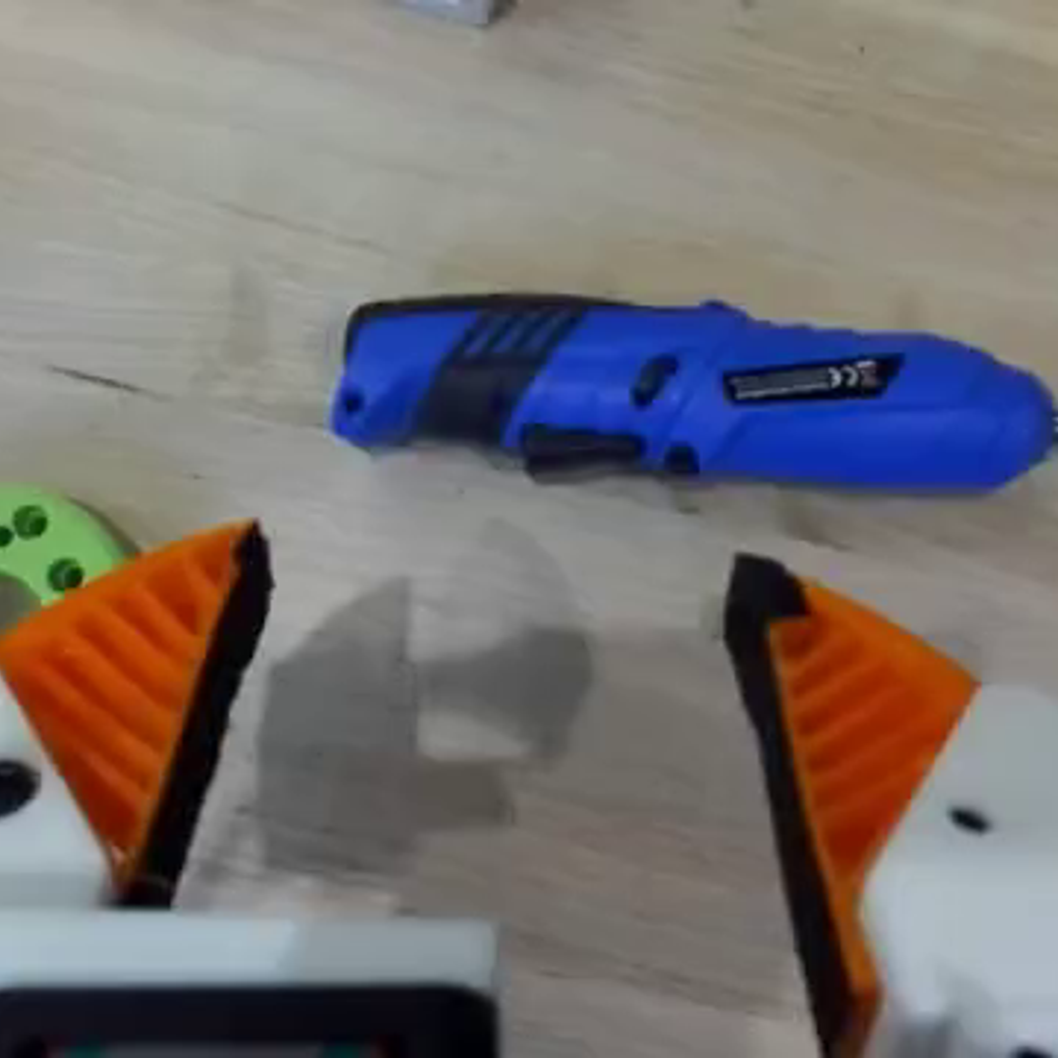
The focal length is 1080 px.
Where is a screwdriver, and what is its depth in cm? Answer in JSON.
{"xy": [703, 389], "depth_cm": 29.1}
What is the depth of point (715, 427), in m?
0.292
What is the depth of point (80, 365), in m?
0.336
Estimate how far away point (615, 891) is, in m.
0.307
